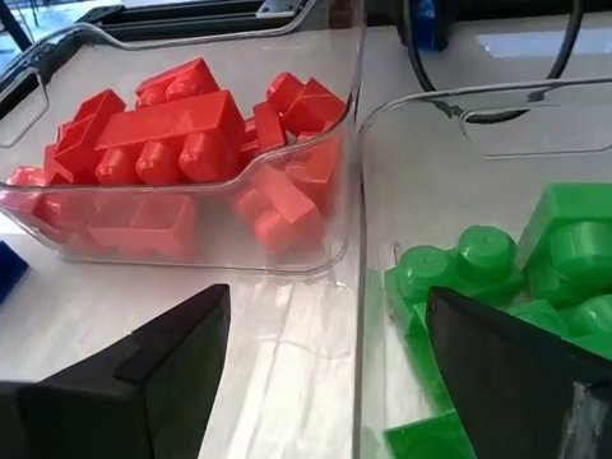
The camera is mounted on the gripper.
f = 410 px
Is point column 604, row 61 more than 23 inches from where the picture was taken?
Nope
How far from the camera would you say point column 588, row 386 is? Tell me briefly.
Roughly 2 inches.
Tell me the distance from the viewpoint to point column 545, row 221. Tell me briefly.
7 inches or so.
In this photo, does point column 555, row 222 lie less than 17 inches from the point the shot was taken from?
Yep
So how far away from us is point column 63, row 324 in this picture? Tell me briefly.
It's 10 inches away.
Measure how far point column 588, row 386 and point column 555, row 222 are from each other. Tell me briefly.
5 inches
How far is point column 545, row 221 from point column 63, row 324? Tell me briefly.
It comes to 11 inches.
